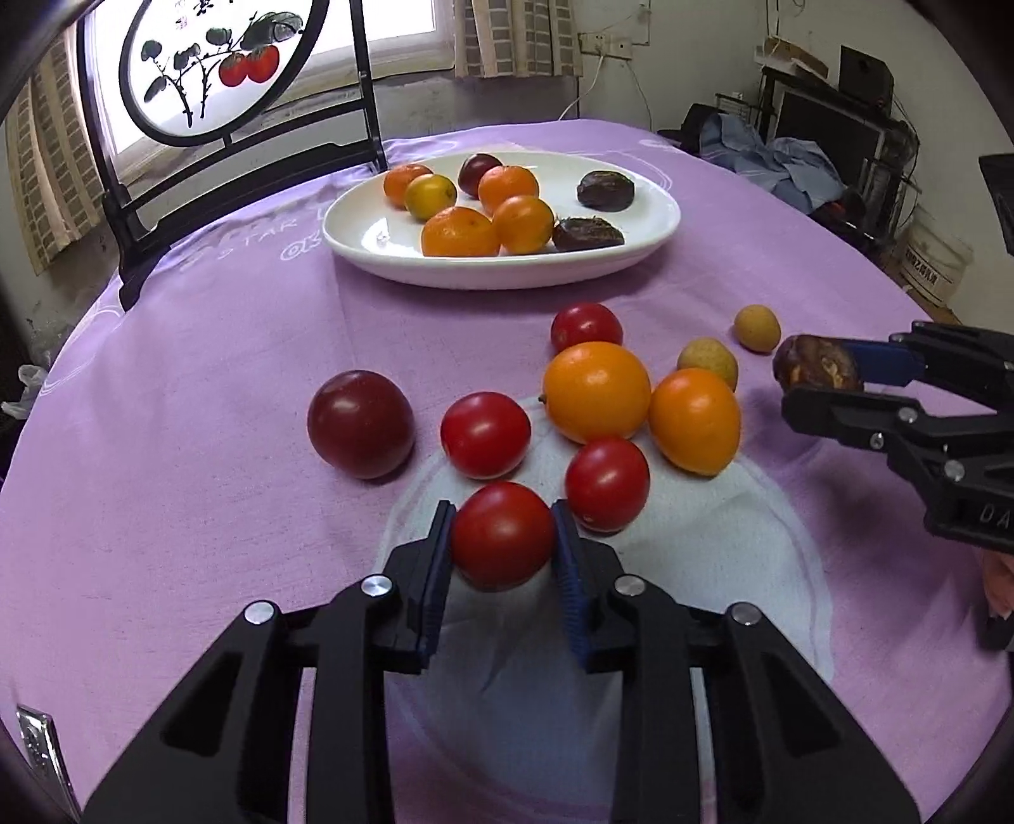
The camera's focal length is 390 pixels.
**Question:** A box must be placed so both the red tomato at [501, 533] and the orange at [695, 424] are to its left in the image. Which one should it sit just beside, the red tomato at [501, 533] or the orange at [695, 424]?
**Answer:** The orange

**Question:** If the items were listed from top to bottom as they appear in the image, would the yellow fruit at [705, 353] come before the red tomato at [501, 533]?
**Answer:** Yes

**Question:** To slide the red tomato at [501, 533] toward the yellow fruit at [705, 353], which way do I push it, left or right, from the camera's view?
**Answer:** Right

